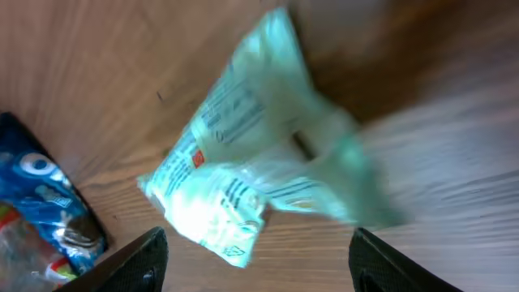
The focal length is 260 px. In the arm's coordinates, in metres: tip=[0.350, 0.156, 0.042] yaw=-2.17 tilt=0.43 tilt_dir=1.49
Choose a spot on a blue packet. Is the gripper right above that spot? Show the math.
Blue packet: pixel (38, 191)
Going straight down, the gripper lands at: (296, 155)
Error right in the image ≈ -0.239 m
Error up in the image ≈ -0.100 m
Image right, in the arm's axes = (cos(yaw), sin(yaw)) = (cos(-2.17), sin(-2.17)) = (-0.564, -0.826)
Image up, in the arm's axes = (-sin(yaw), cos(yaw)) = (0.826, -0.564)
Move = error right × image right + error up × image up = -0.239 × (-0.564, -0.826) + (-0.100) × (0.826, -0.564) = (0.052, 0.254) m
New position = tip + move = (0.350, 0.156) + (0.052, 0.254) = (0.402, 0.410) m
Distance to move = √(0.052² + 0.254²) = 0.259 m
Lined up (within 0.02 m)? 0.259 ≥ 0.02, so no
